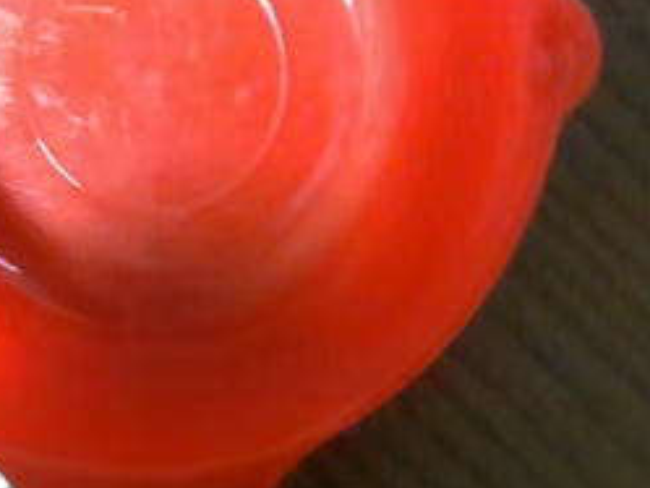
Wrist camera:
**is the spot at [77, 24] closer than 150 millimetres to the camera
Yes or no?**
yes

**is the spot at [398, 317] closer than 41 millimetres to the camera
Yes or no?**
no

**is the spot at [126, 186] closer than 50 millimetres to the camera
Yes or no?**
no

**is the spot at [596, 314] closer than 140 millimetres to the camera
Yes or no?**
yes

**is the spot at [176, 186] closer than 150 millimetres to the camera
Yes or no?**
yes

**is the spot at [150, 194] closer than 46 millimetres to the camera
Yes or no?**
no

